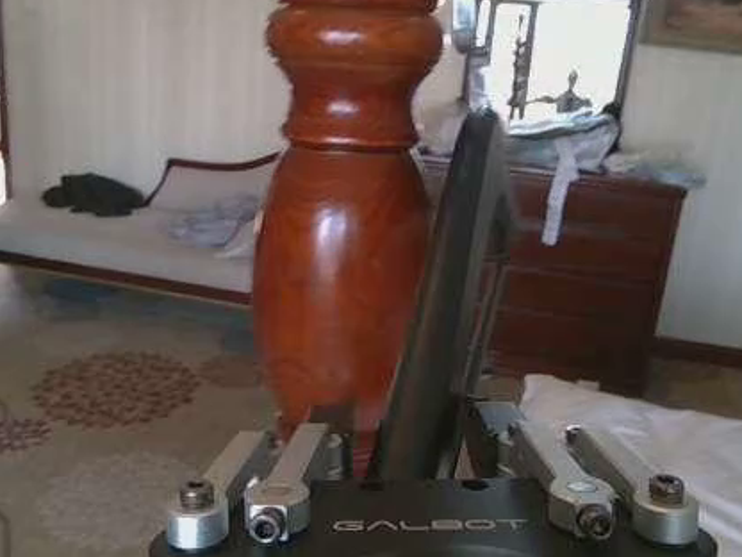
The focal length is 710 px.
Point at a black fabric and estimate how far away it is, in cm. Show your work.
Location: (79, 193)
Edge pixels: (53, 187), (143, 204)
Size in the image = √((143 − 53)² + (204 − 187)²) = 92 px
Physical size ≈ 44.0 cm
Depth = focal length × physical size / size in the image = 710 × 44.0 / 92 = 339.6 cm
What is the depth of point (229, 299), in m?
2.877
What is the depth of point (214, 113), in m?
3.457
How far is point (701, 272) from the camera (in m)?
3.211
